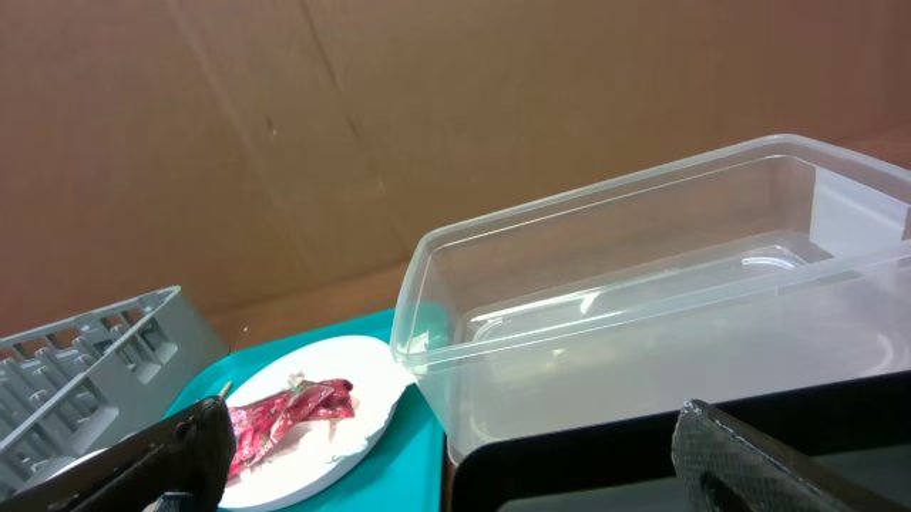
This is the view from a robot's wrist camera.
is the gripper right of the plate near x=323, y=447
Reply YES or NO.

YES

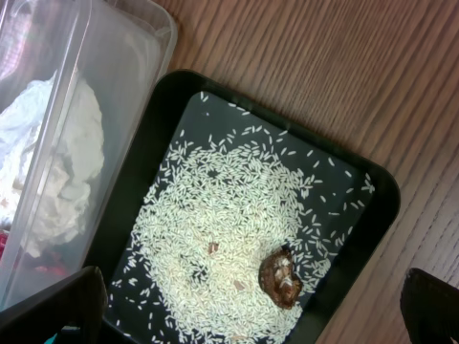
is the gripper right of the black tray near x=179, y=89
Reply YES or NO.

YES

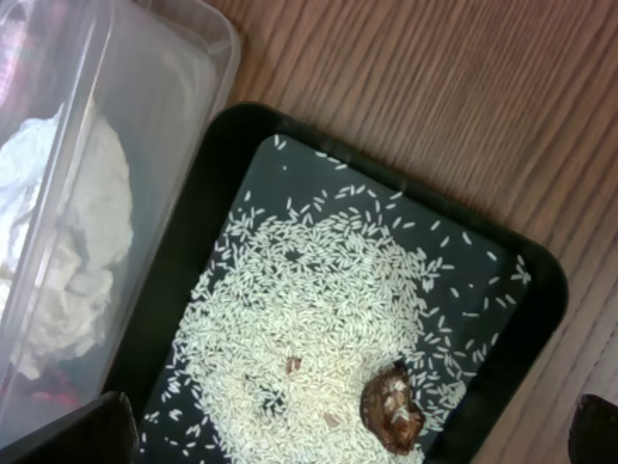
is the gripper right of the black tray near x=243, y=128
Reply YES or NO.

YES

